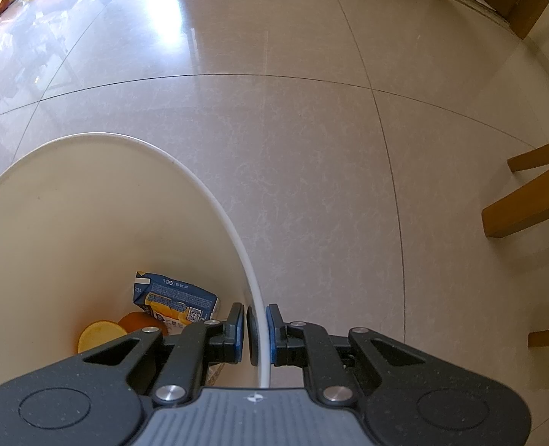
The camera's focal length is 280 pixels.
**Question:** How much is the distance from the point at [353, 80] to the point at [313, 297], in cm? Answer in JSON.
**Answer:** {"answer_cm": 41.0}

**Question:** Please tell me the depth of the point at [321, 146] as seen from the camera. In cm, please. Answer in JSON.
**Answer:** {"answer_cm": 43.0}

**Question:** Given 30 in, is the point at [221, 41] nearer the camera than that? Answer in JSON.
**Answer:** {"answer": true}

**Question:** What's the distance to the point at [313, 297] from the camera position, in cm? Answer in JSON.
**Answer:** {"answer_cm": 36.1}

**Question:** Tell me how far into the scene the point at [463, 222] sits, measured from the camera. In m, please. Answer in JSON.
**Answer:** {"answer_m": 0.413}

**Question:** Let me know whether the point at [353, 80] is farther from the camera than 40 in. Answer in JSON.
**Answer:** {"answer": false}

